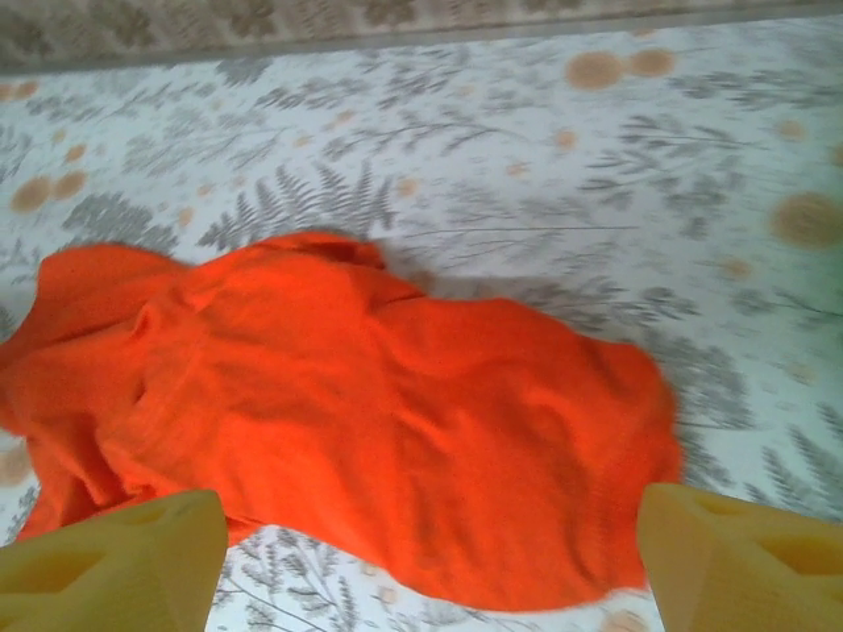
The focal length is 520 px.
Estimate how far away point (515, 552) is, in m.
0.236
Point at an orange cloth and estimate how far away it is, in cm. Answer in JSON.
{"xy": [472, 447], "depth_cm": 25.7}
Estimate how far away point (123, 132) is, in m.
0.474
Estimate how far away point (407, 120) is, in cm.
40.1
